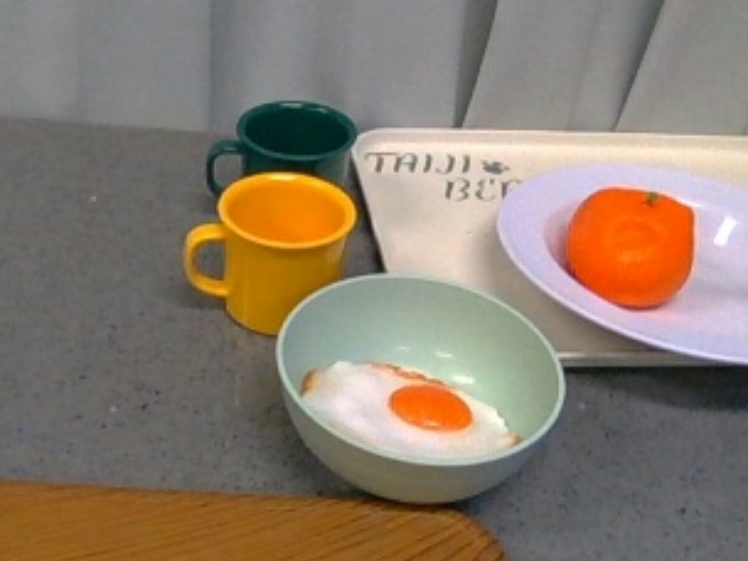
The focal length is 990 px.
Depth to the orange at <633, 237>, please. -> 22.3 inches
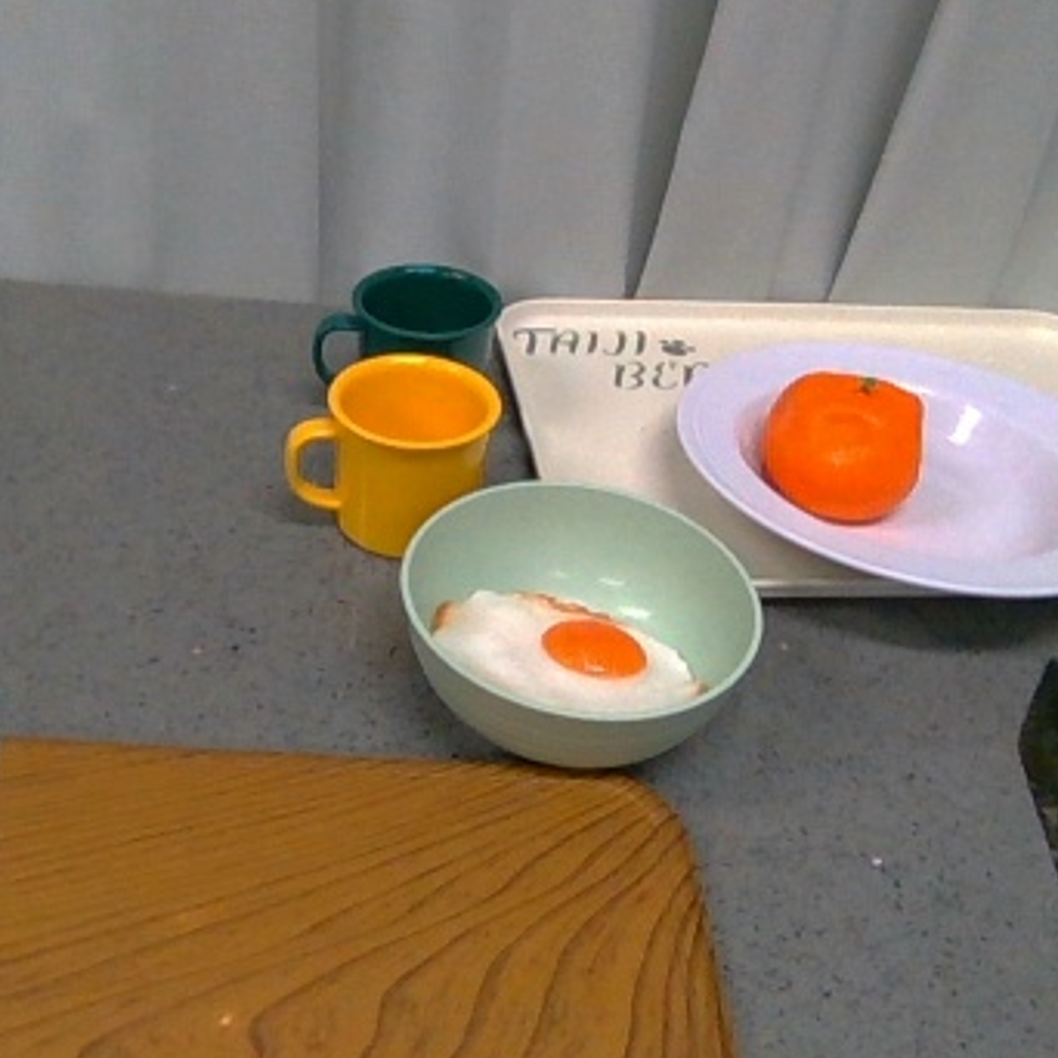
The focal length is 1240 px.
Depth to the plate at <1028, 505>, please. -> 24.1 inches
